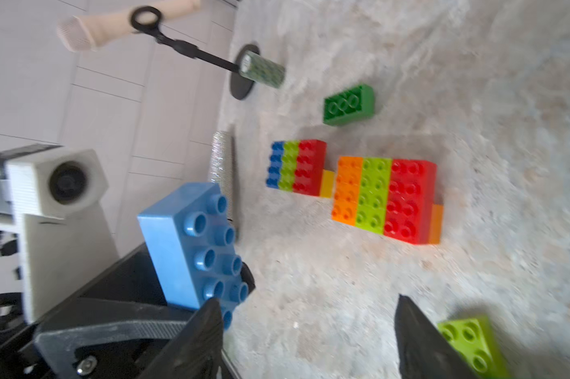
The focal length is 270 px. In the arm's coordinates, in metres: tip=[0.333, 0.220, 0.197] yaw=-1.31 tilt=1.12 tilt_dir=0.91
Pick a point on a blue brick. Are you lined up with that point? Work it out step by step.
Blue brick: at (196, 248)
Going straight down, the gripper lands at: (499, 281)
Offset right in the picture ≈ -0.056 m
Offset up in the picture ≈ 0.019 m
Picture right, in the arm's axes = (cos(yaw), sin(yaw)) = (cos(-1.31), sin(-1.31)) = (0.258, -0.966)
Picture up, in the arm's axes = (-sin(yaw), cos(yaw)) = (0.966, 0.258)
Move = offset right * picture right + offset up * picture up = -0.056 * (0.258, -0.966) + 0.019 * (0.966, 0.258) = (0.004, 0.059) m
New position = tip + move = (0.333, 0.220) + (0.004, 0.059) = (0.337, 0.279) m
Distance to move = sqrt(0.004^2 + 0.059^2) = 0.059 m
Lined up (within 0.02 m)? 0.059 >= 0.02, so no
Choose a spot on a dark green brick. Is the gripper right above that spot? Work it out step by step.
Dark green brick: at (348, 105)
Going straight down, the gripper lands at: (499, 281)
Offset right in the picture ≈ -0.117 m
Offset up in the picture ≈ 0.178 m
Picture right, in the arm's axes = (cos(yaw), sin(yaw)) = (cos(-1.31), sin(-1.31)) = (0.258, -0.966)
Picture up, in the arm's axes = (-sin(yaw), cos(yaw)) = (0.966, 0.258)
Move = offset right * picture right + offset up * picture up = -0.117 * (0.258, -0.966) + 0.178 * (0.966, 0.258) = (0.142, 0.159) m
New position = tip + move = (0.333, 0.220) + (0.142, 0.159) = (0.475, 0.379) m
Distance to move = sqrt(0.142^2 + 0.159^2) = 0.213 m
Lined up (within 0.02 m)? 0.213 >= 0.02, so no
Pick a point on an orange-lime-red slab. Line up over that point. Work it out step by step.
Orange-lime-red slab: at (383, 200)
Going straight down, the gripper lands at: (499, 281)
Offset right in the picture ≈ -0.067 m
Offset up in the picture ≈ 0.061 m
Picture right, in the arm's axes = (cos(yaw), sin(yaw)) = (cos(-1.31), sin(-1.31)) = (0.258, -0.966)
Picture up, in the arm's axes = (-sin(yaw), cos(yaw)) = (0.966, 0.258)
Move = offset right * picture right + offset up * picture up = -0.067 * (0.258, -0.966) + 0.061 * (0.966, 0.258) = (0.042, 0.080) m
New position = tip + move = (0.333, 0.220) + (0.042, 0.080) = (0.375, 0.300) m
Distance to move = sqrt(0.042^2 + 0.080^2) = 0.090 m
Already lined up (within 0.02 m)? 0.090 >= 0.02, so no
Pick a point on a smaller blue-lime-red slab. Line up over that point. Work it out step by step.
Smaller blue-lime-red slab: at (298, 167)
Going straight down, the gripper lands at: (499, 281)
Offset right in the picture ≈ -0.191 m
Offset up in the picture ≈ 0.117 m
Picture right, in the arm's axes = (cos(yaw), sin(yaw)) = (cos(-1.31), sin(-1.31)) = (0.258, -0.966)
Picture up, in the arm's axes = (-sin(yaw), cos(yaw)) = (0.966, 0.258)
Move = offset right * picture right + offset up * picture up = -0.191 * (0.258, -0.966) + 0.117 * (0.966, 0.258) = (0.064, 0.215) m
New position = tip + move = (0.333, 0.220) + (0.064, 0.215) = (0.397, 0.435) m
Distance to move = sqrt(0.064^2 + 0.215^2) = 0.224 m
Already lined up (within 0.02 m)? 0.224 >= 0.02, so no
